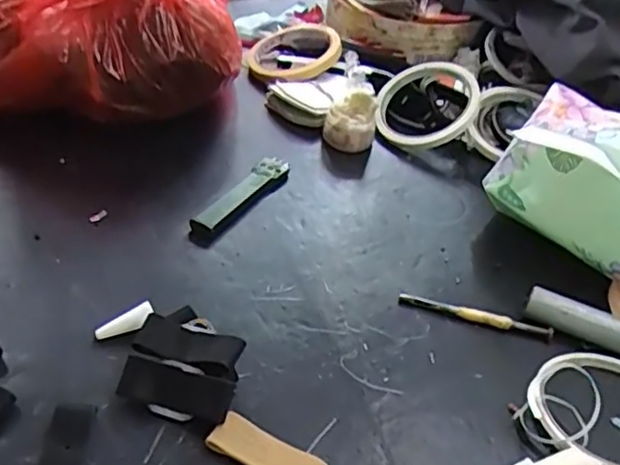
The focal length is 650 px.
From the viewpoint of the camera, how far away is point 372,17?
2.135 ft

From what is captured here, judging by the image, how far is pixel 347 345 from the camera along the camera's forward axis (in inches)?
15.20

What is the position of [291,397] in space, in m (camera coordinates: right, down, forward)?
(-0.010, 0.091, 0.357)

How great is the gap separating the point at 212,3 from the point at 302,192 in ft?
0.549

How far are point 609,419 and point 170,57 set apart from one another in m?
0.387

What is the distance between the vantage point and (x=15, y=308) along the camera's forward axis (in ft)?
1.252

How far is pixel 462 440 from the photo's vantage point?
13.52 inches

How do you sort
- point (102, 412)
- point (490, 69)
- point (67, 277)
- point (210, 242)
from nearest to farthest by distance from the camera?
1. point (102, 412)
2. point (67, 277)
3. point (210, 242)
4. point (490, 69)

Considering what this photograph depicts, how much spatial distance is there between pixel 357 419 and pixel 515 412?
8.7 cm

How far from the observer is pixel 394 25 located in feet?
2.084

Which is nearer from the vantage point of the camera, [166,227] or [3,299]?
[3,299]

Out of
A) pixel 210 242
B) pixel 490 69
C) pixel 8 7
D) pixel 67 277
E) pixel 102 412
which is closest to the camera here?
pixel 102 412

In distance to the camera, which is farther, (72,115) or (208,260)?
(72,115)

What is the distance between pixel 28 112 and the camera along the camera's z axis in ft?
1.712

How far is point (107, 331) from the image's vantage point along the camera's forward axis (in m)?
0.370

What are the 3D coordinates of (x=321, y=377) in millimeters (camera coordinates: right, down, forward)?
(6, 83, 368)

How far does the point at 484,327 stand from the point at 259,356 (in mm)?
144

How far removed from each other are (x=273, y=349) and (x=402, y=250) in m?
0.133

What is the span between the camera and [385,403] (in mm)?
358

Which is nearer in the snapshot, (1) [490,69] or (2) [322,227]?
(2) [322,227]

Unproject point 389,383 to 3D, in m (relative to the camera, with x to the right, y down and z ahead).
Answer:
(0.045, 0.086, 0.369)

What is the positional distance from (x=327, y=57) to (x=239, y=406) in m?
0.385

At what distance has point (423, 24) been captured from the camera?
64.6 cm
